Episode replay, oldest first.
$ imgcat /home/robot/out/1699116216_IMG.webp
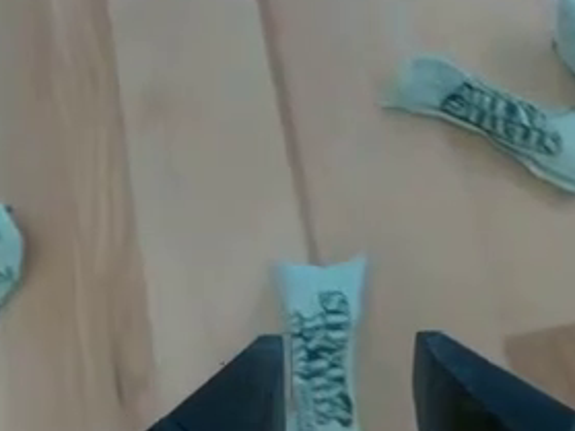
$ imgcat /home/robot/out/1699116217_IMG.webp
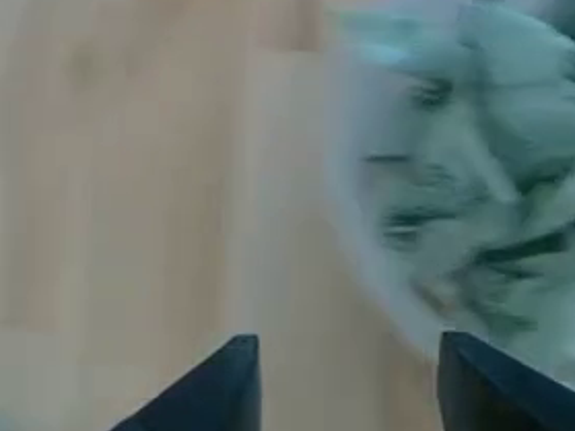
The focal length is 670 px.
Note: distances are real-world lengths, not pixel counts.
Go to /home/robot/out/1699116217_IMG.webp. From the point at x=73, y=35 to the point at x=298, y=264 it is 9.4 cm.
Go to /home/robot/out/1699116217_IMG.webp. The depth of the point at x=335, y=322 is 17.4 cm.
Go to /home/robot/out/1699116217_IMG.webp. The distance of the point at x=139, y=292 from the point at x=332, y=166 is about 7.3 cm.
